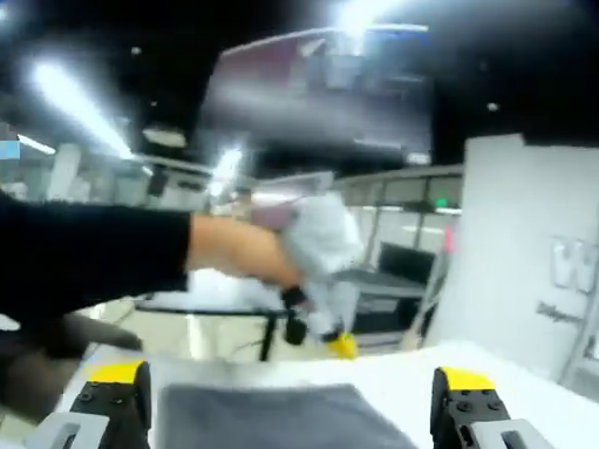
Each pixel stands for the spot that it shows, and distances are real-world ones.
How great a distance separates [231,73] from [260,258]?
0.613 m

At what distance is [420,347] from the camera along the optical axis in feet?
7.505

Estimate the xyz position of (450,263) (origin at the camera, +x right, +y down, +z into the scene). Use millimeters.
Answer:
(1617, 361, 2288)

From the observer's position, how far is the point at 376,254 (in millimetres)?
4135

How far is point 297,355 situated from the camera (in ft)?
6.432

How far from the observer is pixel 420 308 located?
231.9 cm

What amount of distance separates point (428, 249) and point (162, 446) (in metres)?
3.723

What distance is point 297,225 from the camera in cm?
26.5

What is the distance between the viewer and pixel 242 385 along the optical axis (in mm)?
336

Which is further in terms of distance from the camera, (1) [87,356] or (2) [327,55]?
(2) [327,55]

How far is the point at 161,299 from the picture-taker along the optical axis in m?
0.327

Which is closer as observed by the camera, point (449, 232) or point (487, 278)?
point (487, 278)

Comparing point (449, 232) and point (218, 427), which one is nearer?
point (218, 427)

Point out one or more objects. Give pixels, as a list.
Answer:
- white panel (533, 280)

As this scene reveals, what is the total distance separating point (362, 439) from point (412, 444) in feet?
0.271

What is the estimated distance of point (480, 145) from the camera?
2193 mm

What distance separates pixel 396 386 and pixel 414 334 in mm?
2291

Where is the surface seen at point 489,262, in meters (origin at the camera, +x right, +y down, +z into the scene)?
(1.881, 0.296, 1.919)
